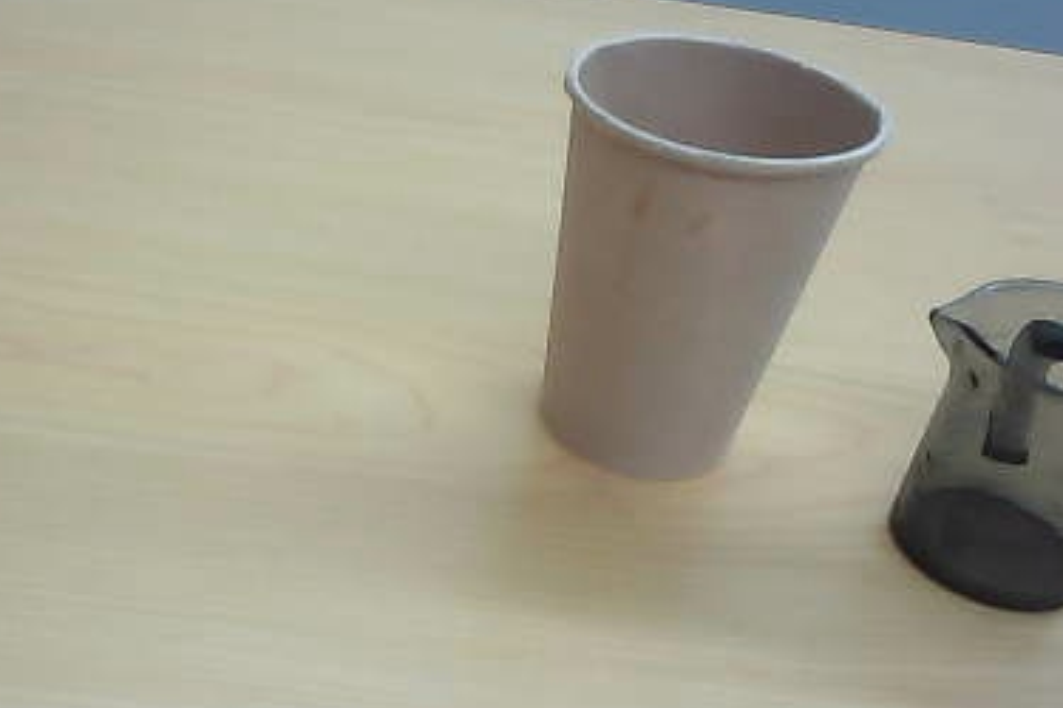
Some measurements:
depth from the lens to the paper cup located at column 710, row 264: 0.29 m
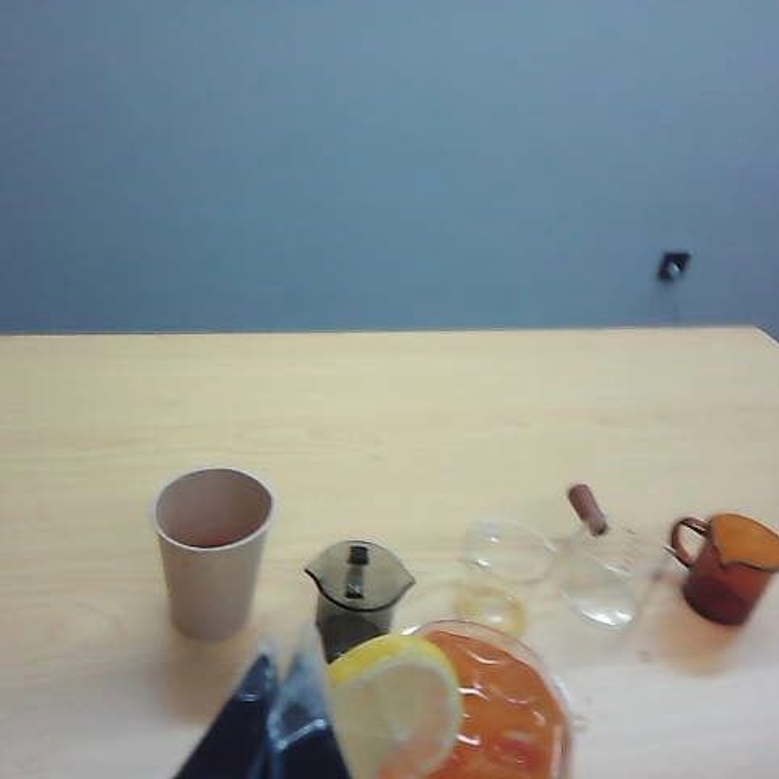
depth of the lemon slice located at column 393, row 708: 0.22 m
